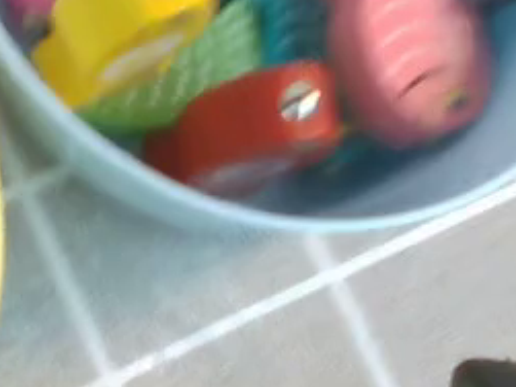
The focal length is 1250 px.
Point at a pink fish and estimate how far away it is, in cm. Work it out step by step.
Position in the image: (410, 56)
Opposite edges: (329, 54), (467, 8)
Size in the image = √((467 - 329)² + (54 - 8)²) = 145 px
Real size ≈ 2.6 cm
Depth = focal length · real size / size in the image = 1250 · 2.6 / 145 = 22.4 cm
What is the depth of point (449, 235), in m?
0.25
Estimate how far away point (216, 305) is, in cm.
23.4
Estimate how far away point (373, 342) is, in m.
0.24
